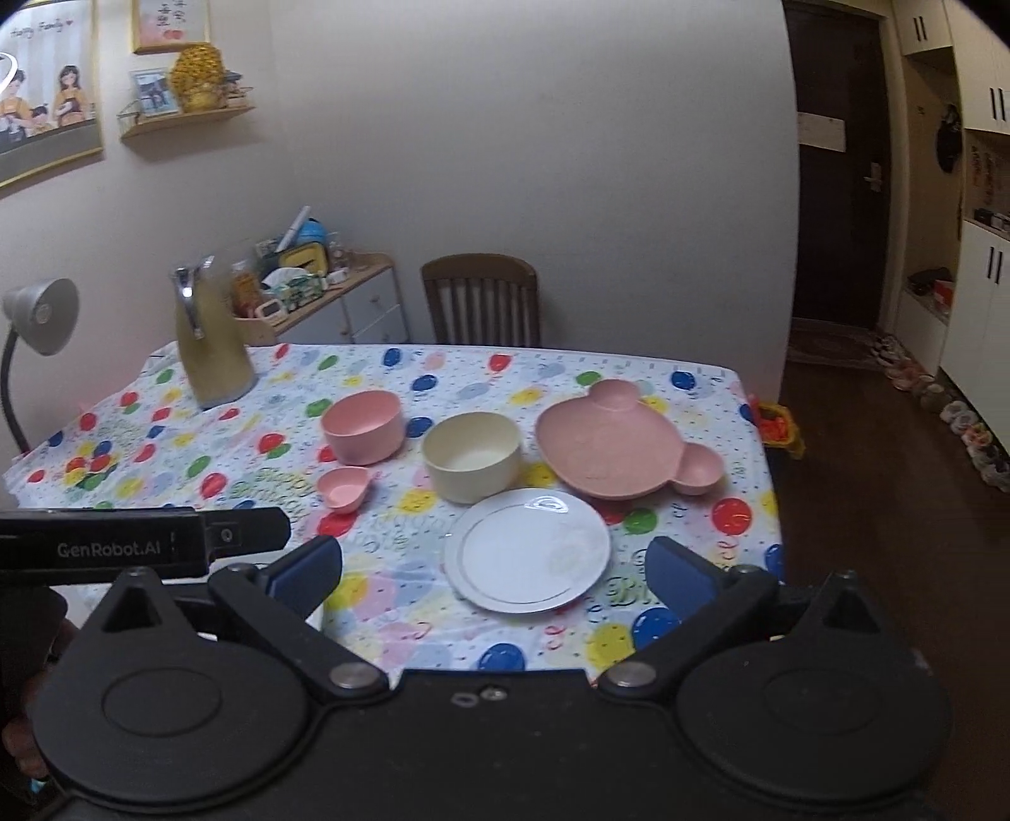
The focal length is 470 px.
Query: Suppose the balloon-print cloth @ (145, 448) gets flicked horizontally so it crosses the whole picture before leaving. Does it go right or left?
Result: Right
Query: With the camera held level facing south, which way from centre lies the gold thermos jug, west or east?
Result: East
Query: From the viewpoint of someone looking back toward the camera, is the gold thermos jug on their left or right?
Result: Right
